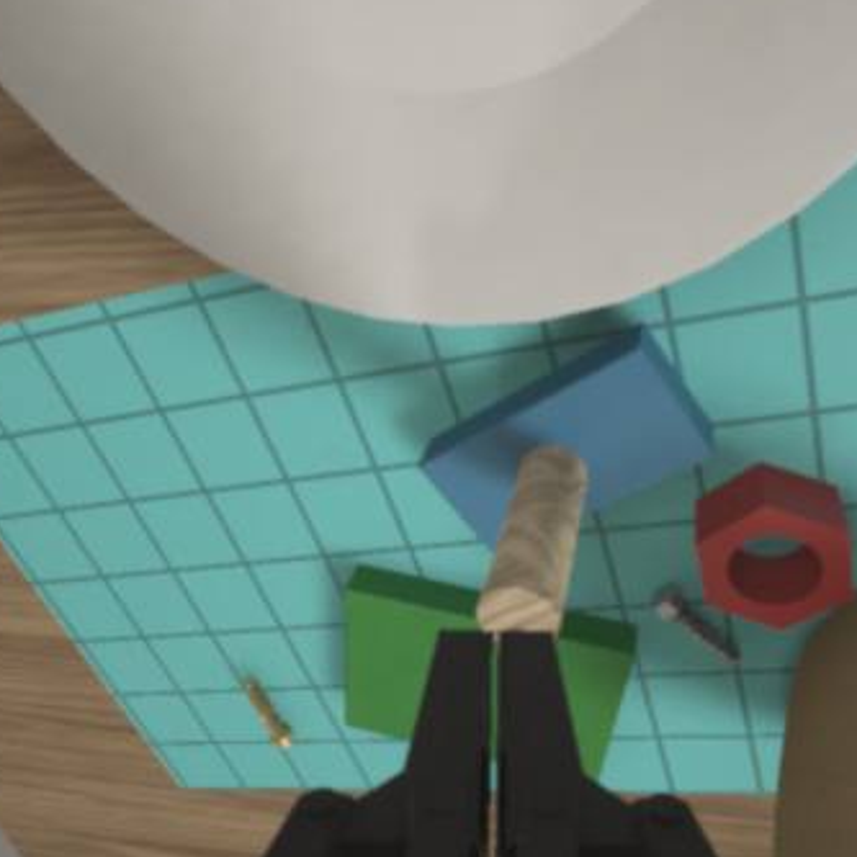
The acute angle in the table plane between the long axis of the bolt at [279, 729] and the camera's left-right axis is 70°.
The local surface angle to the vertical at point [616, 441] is 90°.
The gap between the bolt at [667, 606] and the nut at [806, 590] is 13 mm.
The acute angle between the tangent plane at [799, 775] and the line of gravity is 7°.
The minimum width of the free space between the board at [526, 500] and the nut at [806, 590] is 16 mm.
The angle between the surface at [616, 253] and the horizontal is 20°.
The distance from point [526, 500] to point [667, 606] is 76 mm.
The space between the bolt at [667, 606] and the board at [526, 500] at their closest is 43 mm.
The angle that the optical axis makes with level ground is 53°.
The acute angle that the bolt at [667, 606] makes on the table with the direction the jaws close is 40°.
